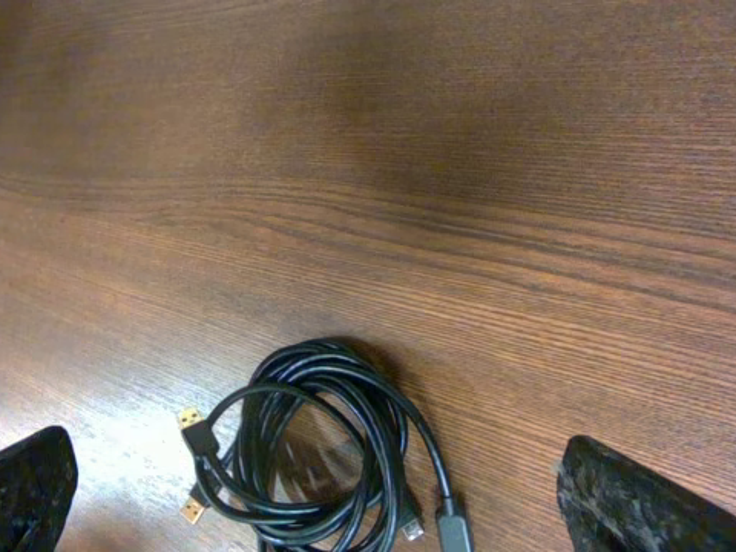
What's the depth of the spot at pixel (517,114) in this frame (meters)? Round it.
0.26 m
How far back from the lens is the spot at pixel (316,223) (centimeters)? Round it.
31 cm
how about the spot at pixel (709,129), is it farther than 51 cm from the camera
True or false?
false
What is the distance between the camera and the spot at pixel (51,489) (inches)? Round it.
3 in
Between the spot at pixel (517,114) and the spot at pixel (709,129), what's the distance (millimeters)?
81 mm
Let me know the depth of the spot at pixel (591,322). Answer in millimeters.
233 mm
